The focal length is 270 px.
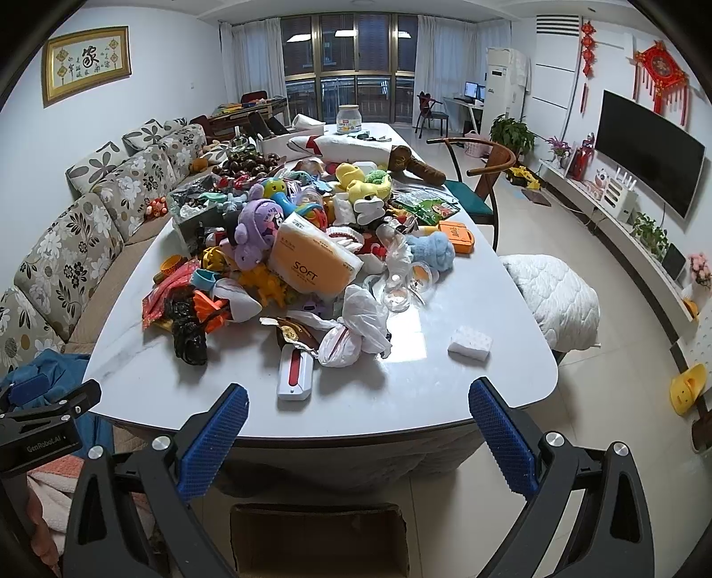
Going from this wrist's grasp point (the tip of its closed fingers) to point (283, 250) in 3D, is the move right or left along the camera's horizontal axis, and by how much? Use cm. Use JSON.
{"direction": "left", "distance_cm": 9.7}

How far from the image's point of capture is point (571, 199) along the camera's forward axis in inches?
91.55

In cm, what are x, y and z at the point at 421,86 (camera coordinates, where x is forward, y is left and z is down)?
(361.1, -112.0, -398.1)

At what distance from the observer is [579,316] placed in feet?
2.302

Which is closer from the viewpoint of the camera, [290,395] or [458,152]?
[290,395]

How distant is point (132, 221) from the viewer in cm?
135.9

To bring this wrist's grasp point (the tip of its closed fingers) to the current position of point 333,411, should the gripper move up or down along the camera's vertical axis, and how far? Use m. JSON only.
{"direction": "down", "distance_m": 0.083}

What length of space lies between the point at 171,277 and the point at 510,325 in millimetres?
559

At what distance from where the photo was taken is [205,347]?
332 mm

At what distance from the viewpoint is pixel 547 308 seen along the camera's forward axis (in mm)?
706

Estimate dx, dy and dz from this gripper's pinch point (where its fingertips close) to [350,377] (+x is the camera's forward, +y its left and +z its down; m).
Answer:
(0.202, 0.011, 0.049)

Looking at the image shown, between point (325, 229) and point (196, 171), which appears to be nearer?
point (325, 229)

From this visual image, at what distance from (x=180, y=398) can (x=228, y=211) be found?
288 millimetres

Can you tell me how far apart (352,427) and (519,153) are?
394.0 cm

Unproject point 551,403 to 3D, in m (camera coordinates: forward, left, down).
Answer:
(0.922, -0.837, 0.415)

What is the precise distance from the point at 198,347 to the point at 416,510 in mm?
877

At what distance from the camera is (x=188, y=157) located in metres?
2.046

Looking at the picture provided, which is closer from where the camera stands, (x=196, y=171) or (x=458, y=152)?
(x=196, y=171)

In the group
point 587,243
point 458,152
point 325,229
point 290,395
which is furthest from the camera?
point 458,152

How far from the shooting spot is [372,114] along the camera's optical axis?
165.73 inches

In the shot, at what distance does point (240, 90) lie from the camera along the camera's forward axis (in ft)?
10.653

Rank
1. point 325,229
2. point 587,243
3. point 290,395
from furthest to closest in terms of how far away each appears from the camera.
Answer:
point 587,243 > point 325,229 > point 290,395

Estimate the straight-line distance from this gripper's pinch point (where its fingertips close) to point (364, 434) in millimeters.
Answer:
187

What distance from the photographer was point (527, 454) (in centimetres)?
7.0

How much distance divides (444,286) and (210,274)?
14.59 inches

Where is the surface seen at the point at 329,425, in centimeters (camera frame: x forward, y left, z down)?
(28.9, 3.2, 13.3)

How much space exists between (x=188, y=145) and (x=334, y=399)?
116.62 inches
